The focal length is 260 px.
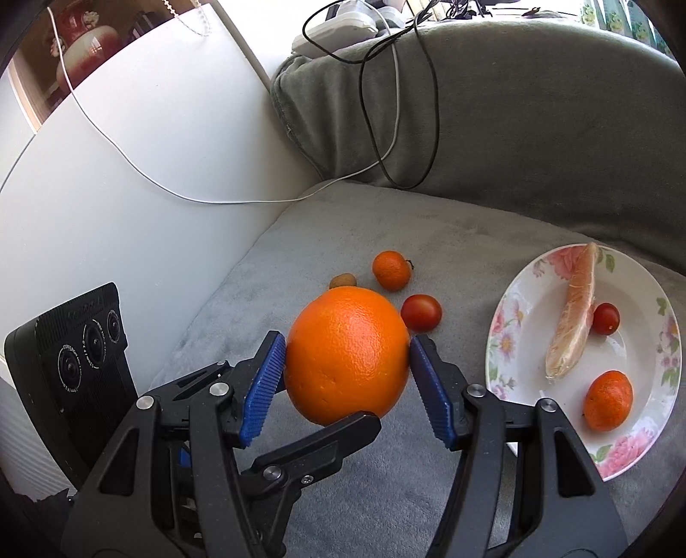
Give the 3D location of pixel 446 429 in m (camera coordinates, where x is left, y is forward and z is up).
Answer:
(-0.031, 0.065, -0.048)

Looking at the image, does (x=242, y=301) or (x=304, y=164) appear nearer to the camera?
(x=242, y=301)

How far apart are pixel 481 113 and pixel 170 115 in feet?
1.228

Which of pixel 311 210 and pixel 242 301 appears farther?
pixel 311 210

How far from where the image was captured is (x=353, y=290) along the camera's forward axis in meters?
0.131

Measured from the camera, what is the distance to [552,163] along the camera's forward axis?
17.6 cm

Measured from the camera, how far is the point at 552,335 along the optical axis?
149 mm

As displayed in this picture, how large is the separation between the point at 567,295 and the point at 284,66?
46.1cm

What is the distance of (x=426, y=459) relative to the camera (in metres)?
0.144

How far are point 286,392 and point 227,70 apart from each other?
0.433 m

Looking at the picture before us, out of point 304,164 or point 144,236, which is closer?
point 144,236

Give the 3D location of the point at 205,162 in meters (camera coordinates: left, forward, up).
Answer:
(0.198, 0.317, 0.155)

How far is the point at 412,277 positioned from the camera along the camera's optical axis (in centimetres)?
24.7

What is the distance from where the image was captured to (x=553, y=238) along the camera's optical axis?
0.194 metres

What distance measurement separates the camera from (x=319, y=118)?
12.90 inches

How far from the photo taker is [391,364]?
10.7cm

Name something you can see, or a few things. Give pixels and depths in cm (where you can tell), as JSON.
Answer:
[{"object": "flowered plate", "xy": [635, 455]}, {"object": "grey backrest", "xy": [536, 120], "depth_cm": 15.7}, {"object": "white panel", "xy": [150, 172], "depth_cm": 26.3}, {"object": "large orange", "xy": [347, 356], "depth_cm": 10.3}, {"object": "grey cushion", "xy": [450, 241], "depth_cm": 25.0}, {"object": "mandarin", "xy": [609, 399]}]

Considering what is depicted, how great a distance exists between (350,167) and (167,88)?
306 millimetres
